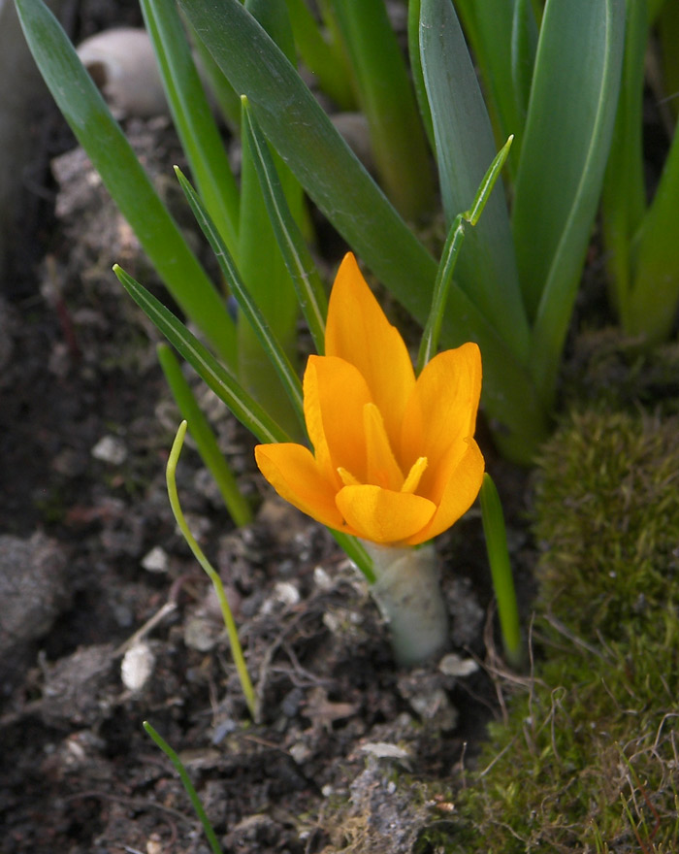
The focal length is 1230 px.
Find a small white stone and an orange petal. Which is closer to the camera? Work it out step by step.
Small white stone: at (137, 666), depth ≈ 20.8 cm
Orange petal: at (370, 344), depth ≈ 17.3 cm
Comparison: 17.3 < 20.8
Closer to the camera: orange petal
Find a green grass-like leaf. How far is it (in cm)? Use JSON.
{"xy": [246, 300], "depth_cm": 16.9}
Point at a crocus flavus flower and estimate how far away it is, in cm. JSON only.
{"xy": [380, 428], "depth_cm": 16.2}
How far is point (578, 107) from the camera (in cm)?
18.0
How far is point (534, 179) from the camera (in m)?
0.189
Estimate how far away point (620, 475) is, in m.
0.207
